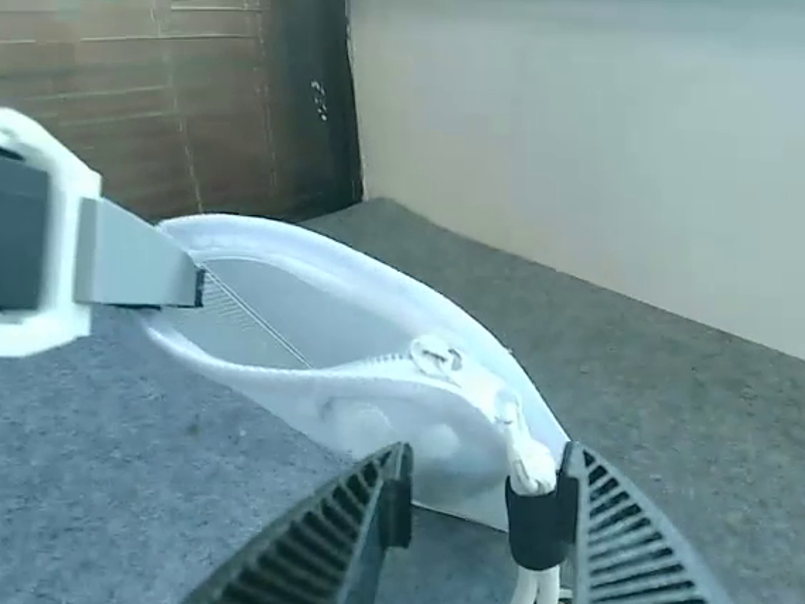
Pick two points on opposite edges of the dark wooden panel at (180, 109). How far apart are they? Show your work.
Real span: about 33.1 cm
Opposite edges: (17, 109), (354, 109)
Span in pixels = 354 - 17 = 337 px
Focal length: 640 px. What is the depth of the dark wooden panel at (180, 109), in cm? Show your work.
Distance = focal length * real span / span in pixels = 640 * 33.1 / 337 = 62.9 cm
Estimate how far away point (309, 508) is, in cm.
10.3
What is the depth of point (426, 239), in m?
0.657
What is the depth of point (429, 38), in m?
0.617
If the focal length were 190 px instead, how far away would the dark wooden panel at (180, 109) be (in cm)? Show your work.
Distance = focal length * real span / span in pixels = 190 * 33.1 / 337 = 18.7 cm
